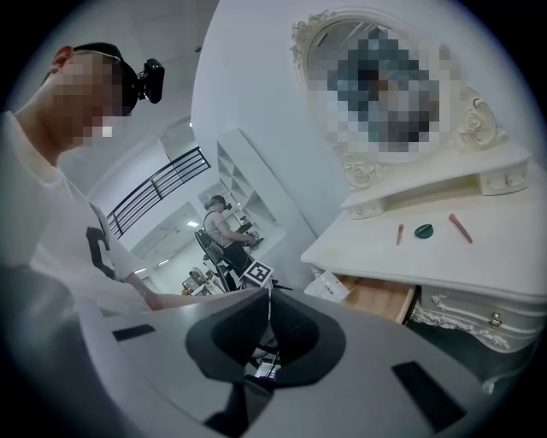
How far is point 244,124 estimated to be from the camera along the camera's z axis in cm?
102.7

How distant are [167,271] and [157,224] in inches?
74.17

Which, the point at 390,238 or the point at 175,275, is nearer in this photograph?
the point at 390,238

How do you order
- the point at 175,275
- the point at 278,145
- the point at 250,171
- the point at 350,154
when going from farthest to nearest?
the point at 175,275, the point at 250,171, the point at 278,145, the point at 350,154

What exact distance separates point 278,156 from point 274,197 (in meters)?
0.36

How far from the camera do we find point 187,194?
9.145 feet

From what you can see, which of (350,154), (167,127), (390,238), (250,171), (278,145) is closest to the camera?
(390,238)

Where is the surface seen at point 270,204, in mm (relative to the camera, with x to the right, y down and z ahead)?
(-1, -191, 1158)

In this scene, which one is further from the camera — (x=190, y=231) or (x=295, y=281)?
(x=190, y=231)

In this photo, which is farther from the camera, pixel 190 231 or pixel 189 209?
pixel 190 231

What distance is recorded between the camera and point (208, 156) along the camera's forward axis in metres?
2.63

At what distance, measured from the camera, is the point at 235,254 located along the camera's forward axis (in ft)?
5.03

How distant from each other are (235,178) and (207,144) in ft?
5.59

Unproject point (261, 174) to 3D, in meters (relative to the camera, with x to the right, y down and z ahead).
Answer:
(-0.089, -0.477, 1.153)

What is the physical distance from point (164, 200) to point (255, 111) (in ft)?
10.12

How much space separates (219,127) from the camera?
1.41 metres

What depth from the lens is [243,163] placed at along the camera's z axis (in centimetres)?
111.5

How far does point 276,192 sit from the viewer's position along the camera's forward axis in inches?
46.44

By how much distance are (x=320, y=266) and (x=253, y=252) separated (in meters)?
0.99

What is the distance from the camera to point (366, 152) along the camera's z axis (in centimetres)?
42.9

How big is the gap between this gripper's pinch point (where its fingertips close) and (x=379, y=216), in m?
0.58

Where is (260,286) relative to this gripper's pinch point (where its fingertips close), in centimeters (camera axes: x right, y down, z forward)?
(-2.0, 10.6, 21.0)

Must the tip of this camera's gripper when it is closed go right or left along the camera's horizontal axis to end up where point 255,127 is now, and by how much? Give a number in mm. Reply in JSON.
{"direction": "left", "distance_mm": 118}

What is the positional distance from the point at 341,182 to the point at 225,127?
1499 mm

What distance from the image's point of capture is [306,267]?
125.2 cm

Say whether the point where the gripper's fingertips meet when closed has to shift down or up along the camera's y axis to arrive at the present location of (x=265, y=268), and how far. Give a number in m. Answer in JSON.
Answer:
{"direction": "down", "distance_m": 0.072}

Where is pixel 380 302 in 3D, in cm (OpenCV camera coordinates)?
(34.4, 24.1, 29.2)
